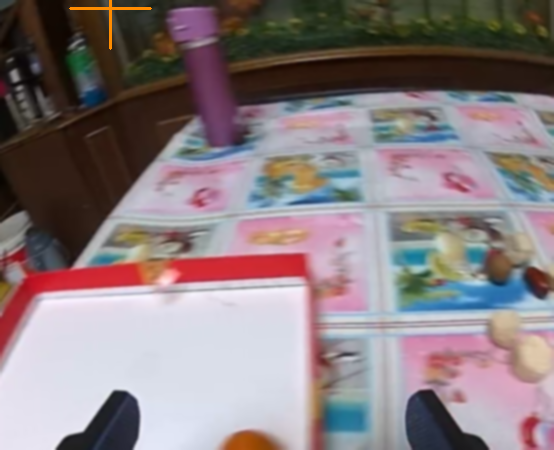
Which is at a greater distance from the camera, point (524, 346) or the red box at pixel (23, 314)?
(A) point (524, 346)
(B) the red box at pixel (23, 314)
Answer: (B) the red box at pixel (23, 314)
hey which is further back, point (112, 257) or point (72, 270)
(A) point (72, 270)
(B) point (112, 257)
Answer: (B) point (112, 257)
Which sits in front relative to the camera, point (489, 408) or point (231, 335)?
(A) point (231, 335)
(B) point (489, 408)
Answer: (B) point (489, 408)
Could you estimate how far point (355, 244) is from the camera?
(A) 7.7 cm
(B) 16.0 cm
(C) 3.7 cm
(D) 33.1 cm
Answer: (D) 33.1 cm
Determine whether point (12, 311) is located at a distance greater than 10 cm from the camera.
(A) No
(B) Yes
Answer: (B) Yes
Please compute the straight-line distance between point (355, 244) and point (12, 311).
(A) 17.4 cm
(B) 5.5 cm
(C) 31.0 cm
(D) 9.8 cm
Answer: (C) 31.0 cm
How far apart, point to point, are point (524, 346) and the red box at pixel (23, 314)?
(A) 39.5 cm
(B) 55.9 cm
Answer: (A) 39.5 cm
